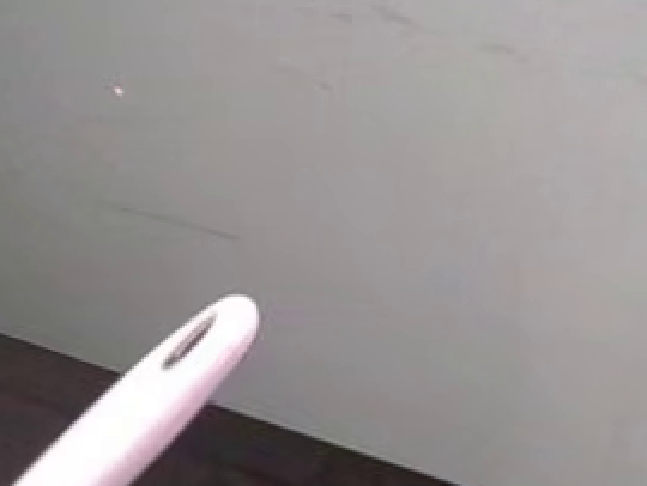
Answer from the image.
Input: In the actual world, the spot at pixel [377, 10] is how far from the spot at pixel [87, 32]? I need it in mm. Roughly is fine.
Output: 218 mm.
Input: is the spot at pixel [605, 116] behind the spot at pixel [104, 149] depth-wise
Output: No.
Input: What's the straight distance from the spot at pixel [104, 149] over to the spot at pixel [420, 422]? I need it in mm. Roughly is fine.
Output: 326 mm.
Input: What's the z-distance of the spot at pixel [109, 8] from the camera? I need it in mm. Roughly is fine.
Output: 699 mm.
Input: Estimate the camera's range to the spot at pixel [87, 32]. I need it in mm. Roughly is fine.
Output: 710 mm.
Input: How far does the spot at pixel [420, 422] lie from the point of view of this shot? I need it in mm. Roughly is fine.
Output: 740 mm.
